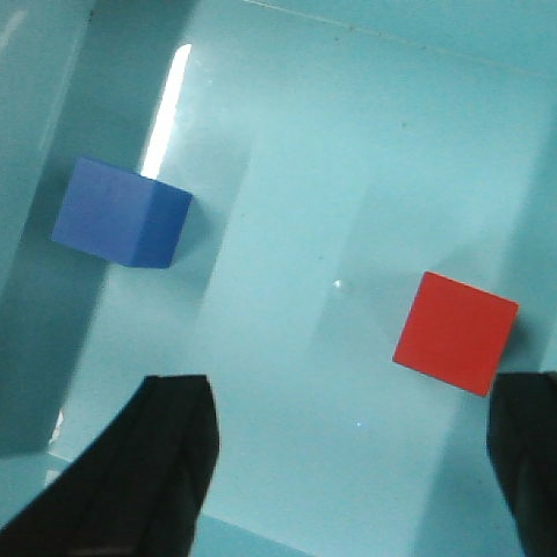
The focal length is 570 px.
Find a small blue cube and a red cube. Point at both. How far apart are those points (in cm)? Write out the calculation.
Small blue cube: at (122, 217), depth ≈ 22.5 cm
Red cube: at (460, 324), depth ≈ 21.0 cm
Gap across the image ≈ 13.5 cm
Depth gap = 22.5 - 21.0 = 1.5 cm
Total distance = √(gap across the image² + depth gap²) = √(13.5² + 1.5²) = 13.6 cm
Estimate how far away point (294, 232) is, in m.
0.254
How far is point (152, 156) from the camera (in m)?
0.262
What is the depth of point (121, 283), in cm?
26.0
